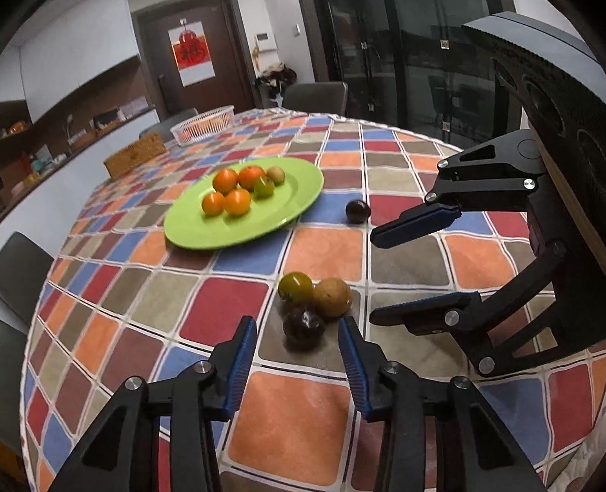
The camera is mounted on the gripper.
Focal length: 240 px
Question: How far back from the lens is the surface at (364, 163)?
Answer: approximately 36.8 centimetres

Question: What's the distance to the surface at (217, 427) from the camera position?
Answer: approximately 11.7 centimetres

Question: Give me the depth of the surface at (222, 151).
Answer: approximately 55.6 centimetres

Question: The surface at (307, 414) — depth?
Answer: approximately 12.1 centimetres

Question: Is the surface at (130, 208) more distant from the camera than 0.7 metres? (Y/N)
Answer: N

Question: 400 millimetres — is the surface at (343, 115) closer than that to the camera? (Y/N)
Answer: N

